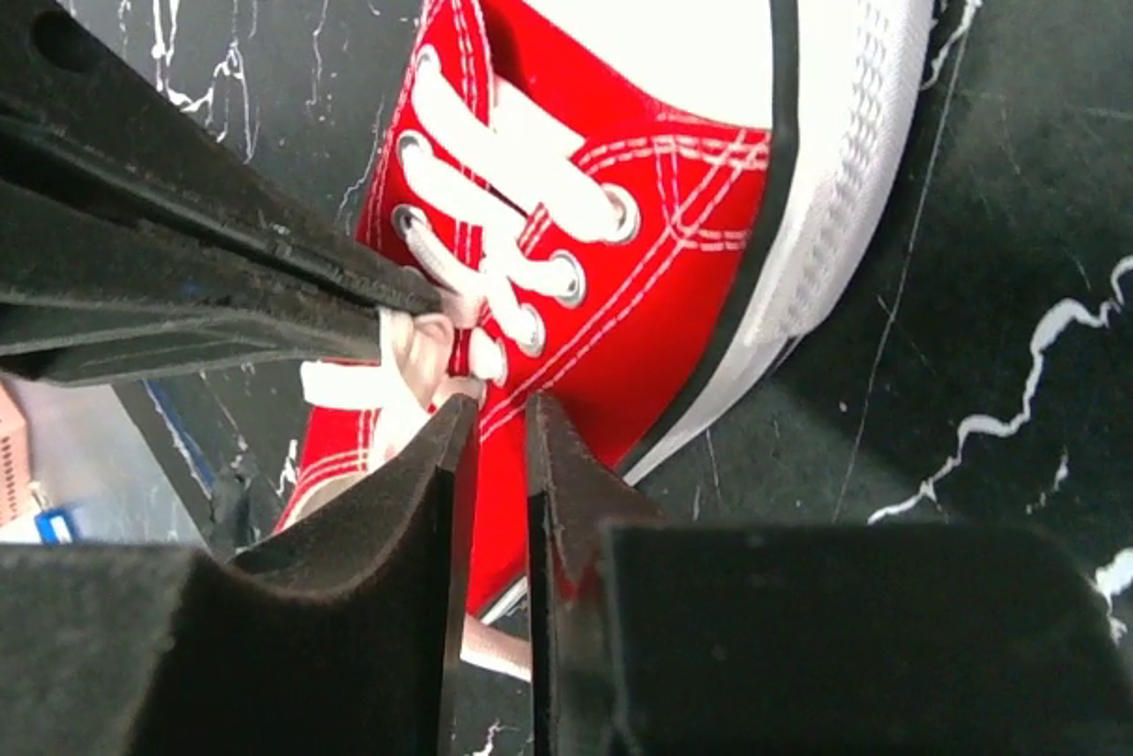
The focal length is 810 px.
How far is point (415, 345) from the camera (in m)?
0.16
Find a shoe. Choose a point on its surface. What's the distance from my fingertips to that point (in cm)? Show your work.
Where the fingertips would meet: at (496, 411), depth: about 14.9 cm
Shoe: at (640, 152), depth: about 11.8 cm
Ahead = object depth - fingertip depth = 11.8 - 14.9 = -3.1 cm
Right of the fingertips: about 2.2 cm
Down from the fingertips: about -4.1 cm
Total distance = sqrt(ahead^2 + right^2 + down^2) = sqrt((-3.1)^2 + 2.2^2 + (-4.1)^2) = 5.6 cm
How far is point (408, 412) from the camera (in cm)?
16.1
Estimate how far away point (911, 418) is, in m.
0.14
